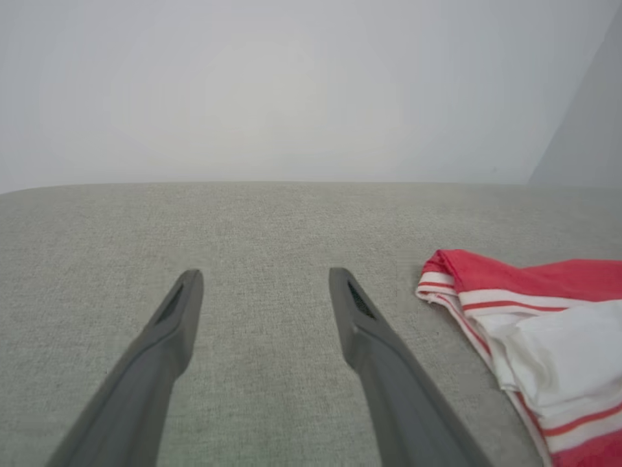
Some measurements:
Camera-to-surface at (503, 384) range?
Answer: The camera is 0.19 m from the surface at (503, 384).
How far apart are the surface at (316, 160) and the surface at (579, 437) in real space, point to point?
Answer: Close to 0.50 m.
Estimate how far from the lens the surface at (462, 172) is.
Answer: Approximately 0.69 m.
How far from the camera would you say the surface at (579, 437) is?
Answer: Close to 0.17 m.
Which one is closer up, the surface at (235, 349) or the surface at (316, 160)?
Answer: Pretty sure it's the surface at (235, 349).
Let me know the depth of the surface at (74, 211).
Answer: Maybe 0.31 m.
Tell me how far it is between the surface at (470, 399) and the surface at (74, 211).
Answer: They're about 0.38 m apart.
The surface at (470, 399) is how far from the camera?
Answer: The surface at (470, 399) sits about 0.19 m away.
